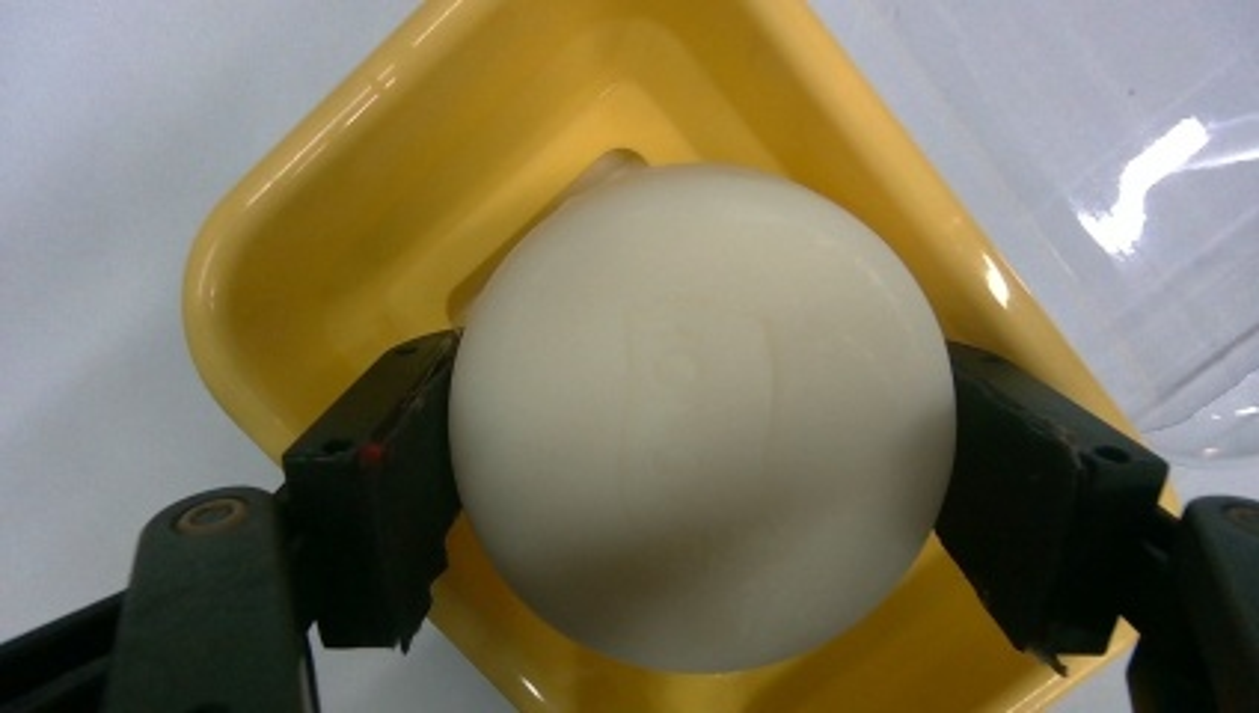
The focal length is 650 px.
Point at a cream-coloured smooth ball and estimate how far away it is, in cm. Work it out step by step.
Location: (702, 396)
Edge pixels: (452, 418), (954, 418)
Size in pixels = 954 − 452 = 502 px
True size ≈ 5.8 cm
Distance = focal length × true size / size in pixels = 650 × 5.8 / 502 = 7.5 cm
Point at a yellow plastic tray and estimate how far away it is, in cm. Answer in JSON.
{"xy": [354, 239], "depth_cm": 10.1}
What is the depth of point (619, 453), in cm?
7.1
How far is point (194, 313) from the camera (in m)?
0.083
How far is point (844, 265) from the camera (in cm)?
6.9
